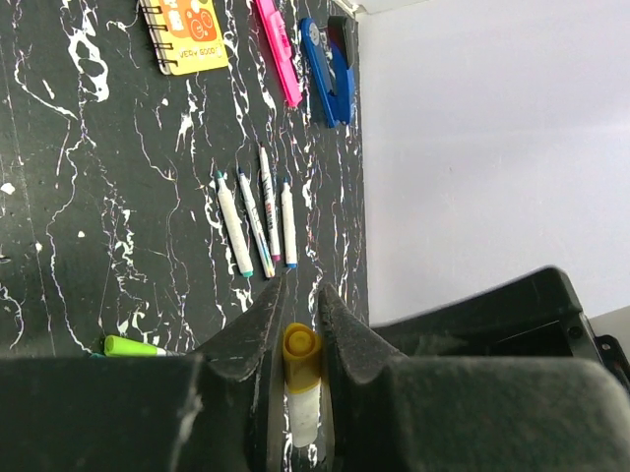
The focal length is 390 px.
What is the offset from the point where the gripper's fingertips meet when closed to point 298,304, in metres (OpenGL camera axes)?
(-0.011, -0.068, -0.363)

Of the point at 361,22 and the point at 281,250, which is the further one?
the point at 361,22

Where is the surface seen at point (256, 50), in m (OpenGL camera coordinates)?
(-0.056, 0.204, -0.416)

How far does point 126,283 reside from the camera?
0.28 metres

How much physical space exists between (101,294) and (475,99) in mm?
660

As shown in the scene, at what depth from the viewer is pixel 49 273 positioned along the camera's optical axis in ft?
0.75

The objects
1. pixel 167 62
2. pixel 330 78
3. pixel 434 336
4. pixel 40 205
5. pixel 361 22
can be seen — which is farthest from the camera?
pixel 361 22

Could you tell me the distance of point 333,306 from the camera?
0.369ft

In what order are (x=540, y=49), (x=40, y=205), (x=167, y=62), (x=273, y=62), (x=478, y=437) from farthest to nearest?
(x=540, y=49), (x=273, y=62), (x=167, y=62), (x=40, y=205), (x=478, y=437)

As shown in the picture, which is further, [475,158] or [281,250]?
[475,158]

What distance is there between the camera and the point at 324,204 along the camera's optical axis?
578 mm

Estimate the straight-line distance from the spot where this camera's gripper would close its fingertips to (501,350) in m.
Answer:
0.10

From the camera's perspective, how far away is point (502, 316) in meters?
0.17

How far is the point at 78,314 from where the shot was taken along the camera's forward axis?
0.807 feet

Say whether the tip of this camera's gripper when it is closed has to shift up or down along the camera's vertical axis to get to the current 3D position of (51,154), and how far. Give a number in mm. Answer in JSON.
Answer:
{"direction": "up", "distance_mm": 69}

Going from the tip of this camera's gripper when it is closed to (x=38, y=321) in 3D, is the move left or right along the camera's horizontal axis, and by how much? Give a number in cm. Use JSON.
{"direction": "left", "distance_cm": 15.7}

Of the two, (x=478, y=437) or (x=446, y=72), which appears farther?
(x=446, y=72)

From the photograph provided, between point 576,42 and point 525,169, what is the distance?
204mm

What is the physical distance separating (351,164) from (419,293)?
11.64 inches

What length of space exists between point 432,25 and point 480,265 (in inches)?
17.50

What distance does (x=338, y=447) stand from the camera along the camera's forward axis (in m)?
0.07

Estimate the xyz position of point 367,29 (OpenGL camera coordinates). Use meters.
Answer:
(0.113, 0.399, -0.729)

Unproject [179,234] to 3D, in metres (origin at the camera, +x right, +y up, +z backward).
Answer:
(-0.107, 0.003, -0.323)

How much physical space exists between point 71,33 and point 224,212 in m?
0.18

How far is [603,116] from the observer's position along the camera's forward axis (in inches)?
23.63

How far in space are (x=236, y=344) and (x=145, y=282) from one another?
23.5 cm

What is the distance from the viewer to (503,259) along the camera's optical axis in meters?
0.70
